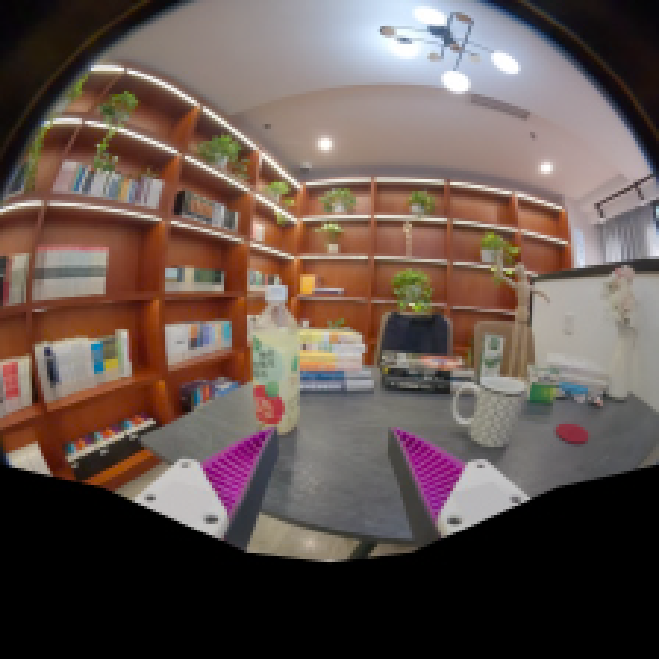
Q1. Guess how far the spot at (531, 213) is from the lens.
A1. 2.03 m

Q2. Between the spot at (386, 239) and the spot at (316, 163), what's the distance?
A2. 1.17 m

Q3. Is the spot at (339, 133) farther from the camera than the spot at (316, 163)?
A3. no

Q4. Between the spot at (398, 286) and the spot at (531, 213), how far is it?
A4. 1.94 m

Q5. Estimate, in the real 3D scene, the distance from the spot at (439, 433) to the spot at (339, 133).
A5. 2.40 m

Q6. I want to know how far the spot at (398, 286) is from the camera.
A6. 2.43 m

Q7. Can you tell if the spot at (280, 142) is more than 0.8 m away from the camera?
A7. yes

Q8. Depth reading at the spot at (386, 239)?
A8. 2.60 m

